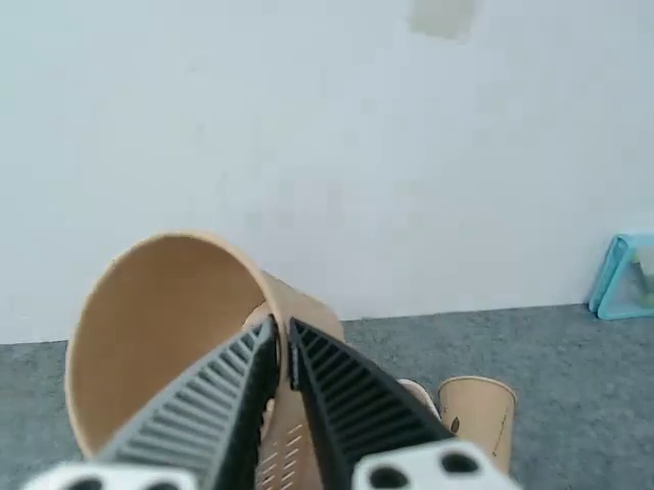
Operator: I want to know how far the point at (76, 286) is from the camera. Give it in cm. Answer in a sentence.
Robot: The photo places the point at (76, 286) at a depth of 46.7 cm.
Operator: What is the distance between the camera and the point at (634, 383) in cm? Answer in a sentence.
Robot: The point at (634, 383) lies at roughly 49.2 cm from the camera.
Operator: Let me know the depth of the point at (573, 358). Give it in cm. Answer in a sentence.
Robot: The point at (573, 358) appears at a camera distance of 49.6 cm.
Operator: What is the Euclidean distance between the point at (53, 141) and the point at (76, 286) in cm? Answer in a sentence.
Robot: Measured in 3D, the distance from the point at (53, 141) to the point at (76, 286) is 15.8 cm.
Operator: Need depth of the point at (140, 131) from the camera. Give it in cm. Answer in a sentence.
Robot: The point at (140, 131) has a depth from the camera of 38.1 cm.
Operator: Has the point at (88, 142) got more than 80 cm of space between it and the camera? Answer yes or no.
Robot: no
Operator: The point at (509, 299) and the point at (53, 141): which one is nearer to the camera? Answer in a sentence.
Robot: Measured from the camera, the closer of the point at (509, 299) and the point at (53, 141) is the point at (53, 141).
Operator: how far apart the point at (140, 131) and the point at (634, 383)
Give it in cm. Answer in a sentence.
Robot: A straight line from the point at (140, 131) to the point at (634, 383) would be 54.9 cm long.
